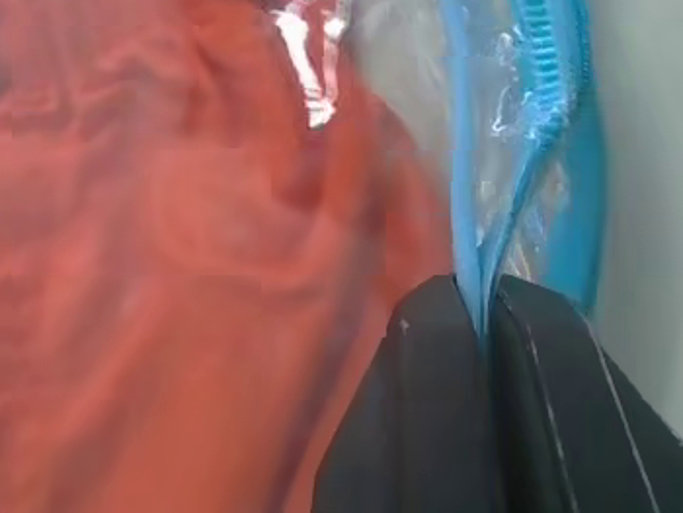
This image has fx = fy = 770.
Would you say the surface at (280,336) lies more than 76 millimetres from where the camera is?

Yes.

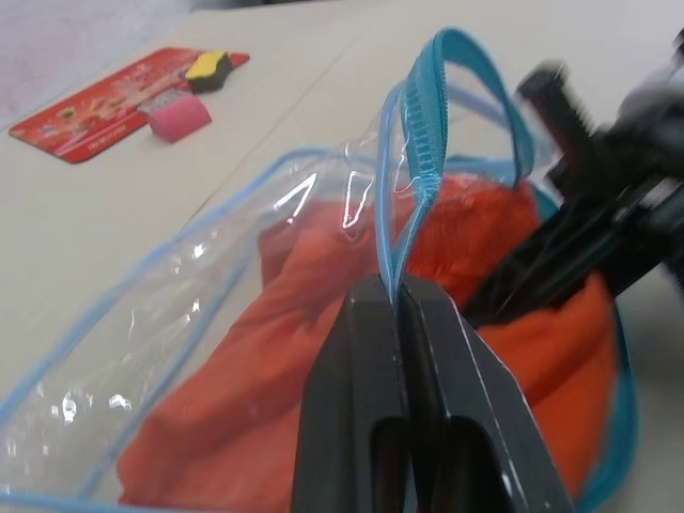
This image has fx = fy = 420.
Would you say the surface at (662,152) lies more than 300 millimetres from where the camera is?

No.

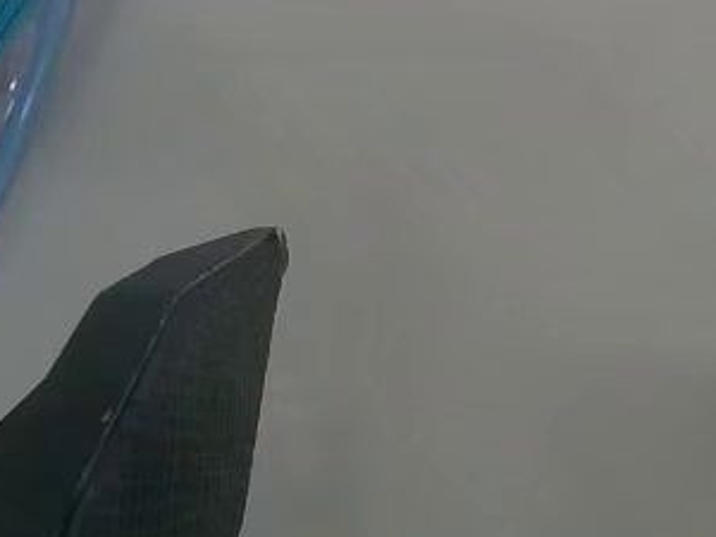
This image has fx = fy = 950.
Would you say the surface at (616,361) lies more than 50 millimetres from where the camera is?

Yes.

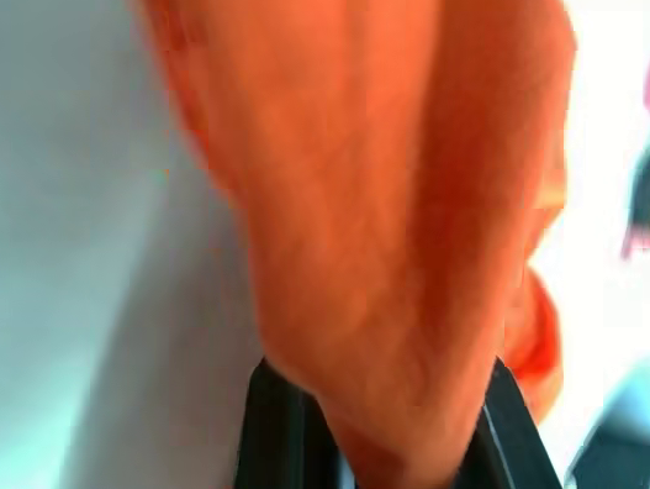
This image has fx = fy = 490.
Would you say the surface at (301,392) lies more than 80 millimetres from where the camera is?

No.

